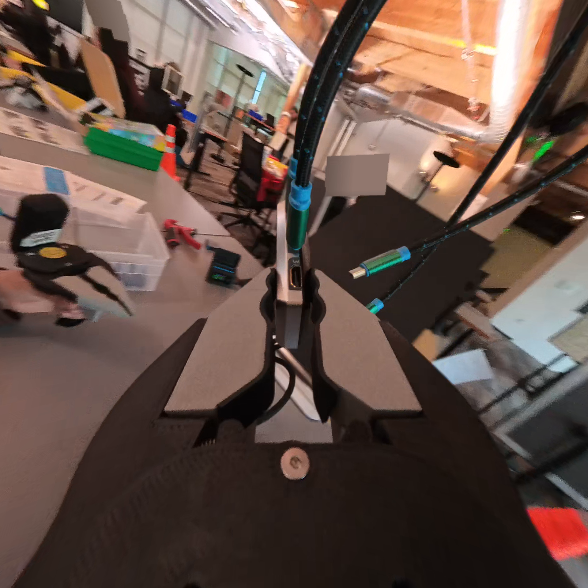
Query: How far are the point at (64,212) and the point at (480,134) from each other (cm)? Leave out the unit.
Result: 575.2
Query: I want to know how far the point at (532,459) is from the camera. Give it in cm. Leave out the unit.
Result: 64.5
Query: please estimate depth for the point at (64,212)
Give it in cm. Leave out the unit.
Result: 32.4
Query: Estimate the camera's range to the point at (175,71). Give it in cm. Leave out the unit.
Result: 344.9
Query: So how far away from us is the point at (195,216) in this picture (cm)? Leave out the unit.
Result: 100.7
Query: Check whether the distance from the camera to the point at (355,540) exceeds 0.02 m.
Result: yes
